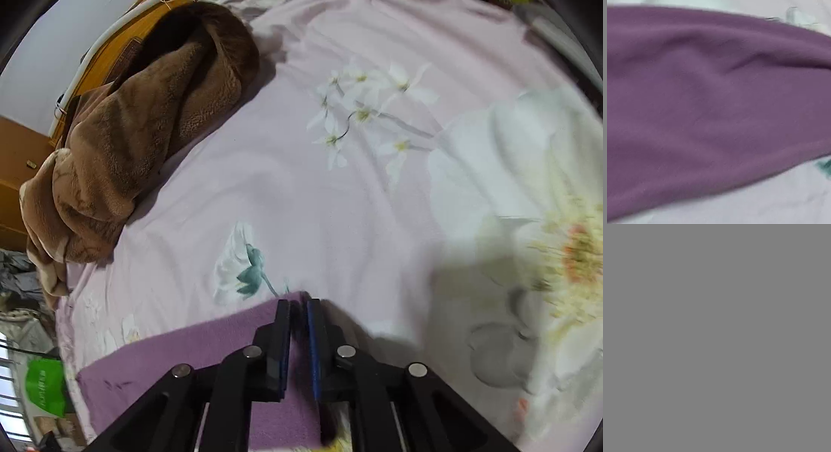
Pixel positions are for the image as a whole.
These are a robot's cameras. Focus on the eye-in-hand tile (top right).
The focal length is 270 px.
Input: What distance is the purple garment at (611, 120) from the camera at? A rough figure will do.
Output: 17 cm
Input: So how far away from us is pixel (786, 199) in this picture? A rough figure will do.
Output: 19 cm
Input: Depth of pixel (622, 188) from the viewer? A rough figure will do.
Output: 15 cm
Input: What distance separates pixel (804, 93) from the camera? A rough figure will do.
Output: 24 cm
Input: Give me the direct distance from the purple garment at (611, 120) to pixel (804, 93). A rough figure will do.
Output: 17 cm
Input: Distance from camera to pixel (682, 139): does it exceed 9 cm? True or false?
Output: true
